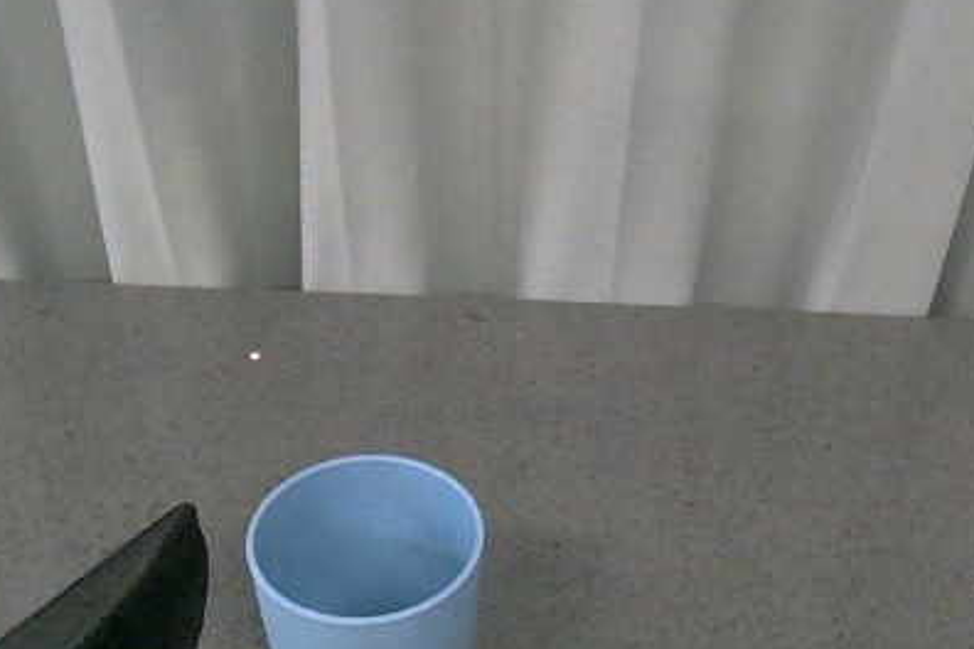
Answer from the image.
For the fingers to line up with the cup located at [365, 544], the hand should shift 6.7 cm to the left.
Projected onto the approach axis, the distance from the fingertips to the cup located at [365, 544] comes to 21.6 cm.
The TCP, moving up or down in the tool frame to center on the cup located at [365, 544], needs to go 19.4 cm down.
